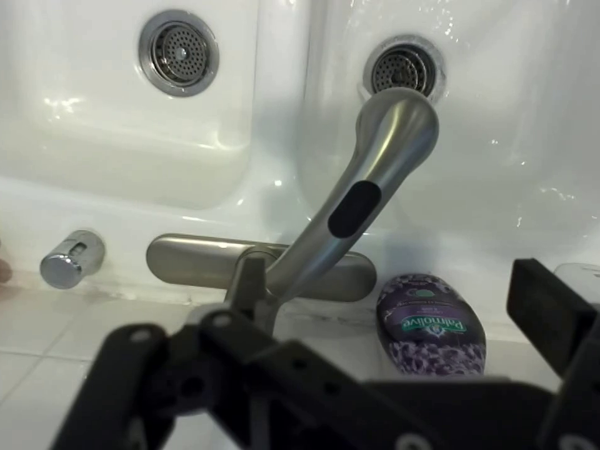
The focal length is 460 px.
**Question:** Distance, the surface at column 3, row 281 to the surface at column 1, row 117?
A: 12.3 centimetres B: 21.1 centimetres C: 36.3 centimetres
**Answer:** B

**Question:** Find the distance between the surface at column 314, row 155 and the camera.
A: 65.6 centimetres B: 111.6 centimetres
**Answer:** A

**Question:** From the camera, how far is the surface at column 3, row 281?
A: 30.5 centimetres B: 54.1 centimetres
**Answer:** B

**Question:** Estimate the distance between the camera and the surface at column 65, row 137.
A: 179.0 centimetres B: 64.9 centimetres C: 107.8 centimetres D: 297.4 centimetres
**Answer:** B

**Question:** Not the pixel distance, the real one: how far is the surface at column 65, row 137 from the surface at column 494, row 172?
A: 60.9 centimetres B: 90.3 centimetres C: 41.1 centimetres D: 133.9 centimetres
**Answer:** A

